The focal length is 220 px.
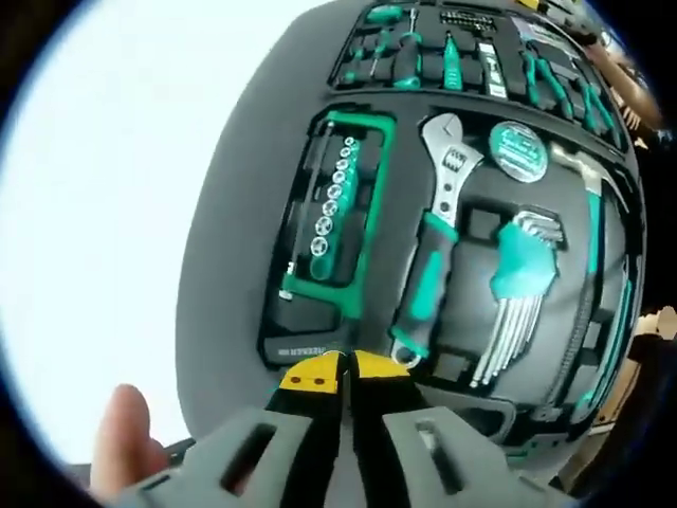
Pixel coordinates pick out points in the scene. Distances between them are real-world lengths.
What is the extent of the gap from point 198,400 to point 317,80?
57.6 centimetres

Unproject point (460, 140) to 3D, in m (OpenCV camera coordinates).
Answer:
(0.093, -0.089, 0.142)

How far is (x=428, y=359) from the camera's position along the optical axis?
0.456 ft

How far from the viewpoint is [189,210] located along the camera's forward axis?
1.114 ft

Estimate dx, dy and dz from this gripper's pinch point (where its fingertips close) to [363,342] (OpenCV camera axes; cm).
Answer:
(1.9, 1.7, 3.4)

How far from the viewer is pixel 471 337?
0.13m

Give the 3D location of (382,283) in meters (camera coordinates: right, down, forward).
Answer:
(0.029, 0.022, 0.158)

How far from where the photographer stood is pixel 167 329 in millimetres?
327

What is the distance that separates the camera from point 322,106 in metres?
0.21

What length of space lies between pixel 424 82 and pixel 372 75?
2.34 inches

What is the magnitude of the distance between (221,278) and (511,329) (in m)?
0.32

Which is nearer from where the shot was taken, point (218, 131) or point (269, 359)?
point (269, 359)

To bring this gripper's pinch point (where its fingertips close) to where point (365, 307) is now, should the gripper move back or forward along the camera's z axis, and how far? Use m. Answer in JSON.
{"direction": "forward", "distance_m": 0.038}

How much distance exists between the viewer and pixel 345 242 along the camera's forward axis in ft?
0.58

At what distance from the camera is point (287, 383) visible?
0.08m

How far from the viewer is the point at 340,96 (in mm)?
194

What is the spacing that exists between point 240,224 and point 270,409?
24.1cm

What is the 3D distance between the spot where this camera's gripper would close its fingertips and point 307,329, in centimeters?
6.6

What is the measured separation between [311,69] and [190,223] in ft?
1.10

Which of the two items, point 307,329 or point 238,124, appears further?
point 238,124

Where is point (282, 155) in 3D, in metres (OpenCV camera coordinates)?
(-0.069, -0.114, 0.237)

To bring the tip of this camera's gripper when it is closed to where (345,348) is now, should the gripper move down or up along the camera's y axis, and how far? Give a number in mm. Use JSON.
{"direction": "down", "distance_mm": 24}

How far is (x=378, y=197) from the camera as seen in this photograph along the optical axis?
0.551 ft

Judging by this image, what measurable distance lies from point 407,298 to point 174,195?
394mm

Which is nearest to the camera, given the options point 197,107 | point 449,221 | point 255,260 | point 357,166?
point 449,221

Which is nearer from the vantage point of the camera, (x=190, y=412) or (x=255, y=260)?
(x=255, y=260)

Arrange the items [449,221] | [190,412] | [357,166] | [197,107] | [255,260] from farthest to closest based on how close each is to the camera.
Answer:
1. [190,412]
2. [197,107]
3. [255,260]
4. [357,166]
5. [449,221]
